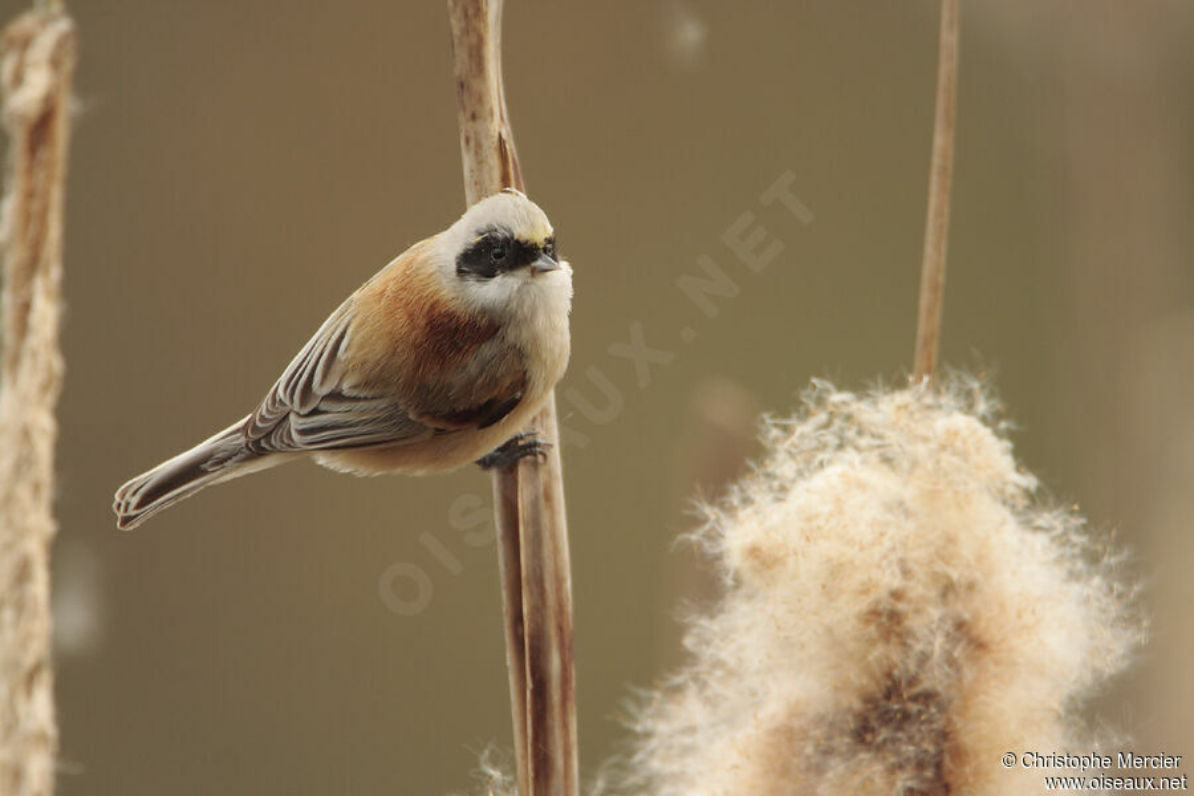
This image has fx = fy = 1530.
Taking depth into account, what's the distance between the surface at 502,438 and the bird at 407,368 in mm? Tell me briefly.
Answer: Around 24 millimetres.
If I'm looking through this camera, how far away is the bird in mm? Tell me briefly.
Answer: The bird sits about 305 millimetres away.
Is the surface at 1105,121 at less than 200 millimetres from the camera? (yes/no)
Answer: No.
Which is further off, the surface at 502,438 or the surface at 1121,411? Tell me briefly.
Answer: It's the surface at 1121,411.
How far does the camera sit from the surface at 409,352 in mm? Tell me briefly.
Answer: It's roughly 306 millimetres from the lens.
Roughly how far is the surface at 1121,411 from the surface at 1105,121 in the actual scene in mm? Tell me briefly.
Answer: Just about 71 millimetres.
